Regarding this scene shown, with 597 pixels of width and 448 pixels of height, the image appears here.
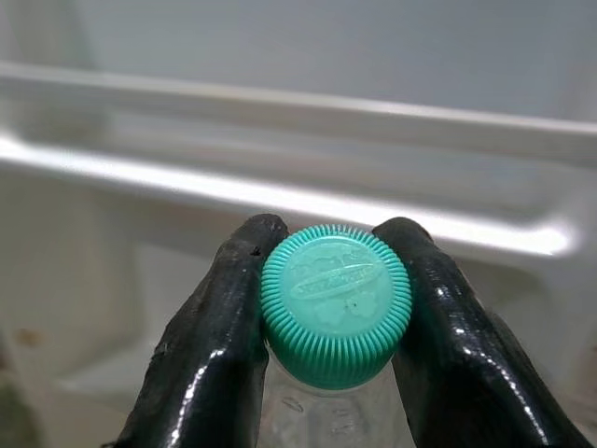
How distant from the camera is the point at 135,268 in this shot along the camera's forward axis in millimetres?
314

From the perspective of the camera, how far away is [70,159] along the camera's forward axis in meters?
0.214

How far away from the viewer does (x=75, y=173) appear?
21.2cm

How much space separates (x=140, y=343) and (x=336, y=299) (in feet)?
1.070

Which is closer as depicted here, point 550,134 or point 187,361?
point 187,361

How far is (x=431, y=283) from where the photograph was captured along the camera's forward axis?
70 mm

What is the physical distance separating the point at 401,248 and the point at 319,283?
0.022m

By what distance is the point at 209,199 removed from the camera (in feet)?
0.619

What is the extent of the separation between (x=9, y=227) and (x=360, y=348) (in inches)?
11.29

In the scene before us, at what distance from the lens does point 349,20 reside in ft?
0.602

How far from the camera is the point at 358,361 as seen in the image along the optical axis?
0.067 metres

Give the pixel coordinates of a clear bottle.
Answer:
[326, 415]

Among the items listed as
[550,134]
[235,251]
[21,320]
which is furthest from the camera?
[21,320]

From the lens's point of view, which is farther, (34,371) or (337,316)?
(34,371)

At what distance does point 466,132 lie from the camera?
5.05 inches

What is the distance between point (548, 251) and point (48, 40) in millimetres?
306

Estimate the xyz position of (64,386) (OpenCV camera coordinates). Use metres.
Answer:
(-0.194, 0.139, 0.311)

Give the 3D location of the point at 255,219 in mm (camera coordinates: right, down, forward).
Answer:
(-10, 0, 92)
